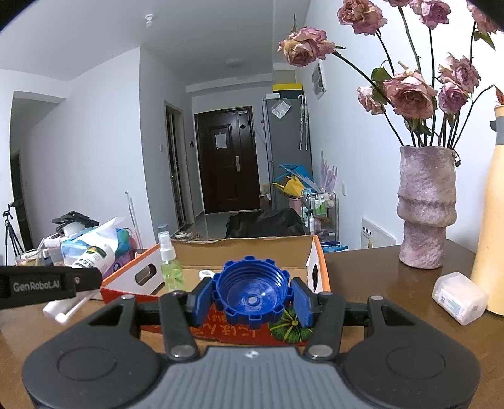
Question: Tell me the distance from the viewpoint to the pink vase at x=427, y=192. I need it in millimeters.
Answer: 332mm.

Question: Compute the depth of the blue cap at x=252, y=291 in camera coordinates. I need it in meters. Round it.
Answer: 0.15m.

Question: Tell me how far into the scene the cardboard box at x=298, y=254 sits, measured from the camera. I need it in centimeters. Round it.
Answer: 46cm.

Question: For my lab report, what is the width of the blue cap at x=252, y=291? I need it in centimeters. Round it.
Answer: 5cm.

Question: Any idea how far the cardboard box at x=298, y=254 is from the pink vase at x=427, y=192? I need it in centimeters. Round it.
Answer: 28cm.

